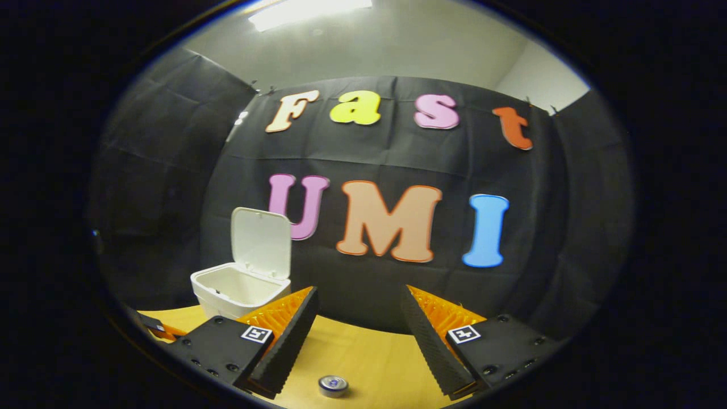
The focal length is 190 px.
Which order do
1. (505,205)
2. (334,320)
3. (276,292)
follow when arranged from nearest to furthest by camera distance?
1. (276,292)
2. (505,205)
3. (334,320)

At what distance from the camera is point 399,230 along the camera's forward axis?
24.26 inches

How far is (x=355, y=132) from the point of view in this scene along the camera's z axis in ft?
2.29

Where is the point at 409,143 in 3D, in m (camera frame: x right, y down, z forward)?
(0.197, -0.342, 0.629)

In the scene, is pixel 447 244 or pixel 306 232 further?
pixel 306 232

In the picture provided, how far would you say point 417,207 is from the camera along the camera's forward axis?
60.4cm

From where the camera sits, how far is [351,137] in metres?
0.70

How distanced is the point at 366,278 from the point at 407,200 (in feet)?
1.12

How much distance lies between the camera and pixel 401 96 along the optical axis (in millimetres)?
650

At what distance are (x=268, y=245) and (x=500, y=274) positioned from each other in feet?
2.45

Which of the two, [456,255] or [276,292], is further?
[456,255]

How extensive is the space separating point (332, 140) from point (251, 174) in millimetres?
447

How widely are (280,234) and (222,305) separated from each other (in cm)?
22.9

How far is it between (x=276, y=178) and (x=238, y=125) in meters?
0.63

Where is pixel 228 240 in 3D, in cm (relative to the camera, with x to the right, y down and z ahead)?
(-62.3, 9.2, 74.8)

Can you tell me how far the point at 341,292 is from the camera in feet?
2.16

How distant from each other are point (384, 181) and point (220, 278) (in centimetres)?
61.6

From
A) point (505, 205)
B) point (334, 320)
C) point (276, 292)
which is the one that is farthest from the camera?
point (334, 320)

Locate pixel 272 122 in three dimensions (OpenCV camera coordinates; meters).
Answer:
(-0.473, -0.636, 0.827)

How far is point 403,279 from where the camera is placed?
600 mm

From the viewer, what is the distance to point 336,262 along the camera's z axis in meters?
0.67

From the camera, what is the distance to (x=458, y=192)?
0.57 meters

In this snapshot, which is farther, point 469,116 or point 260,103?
point 260,103
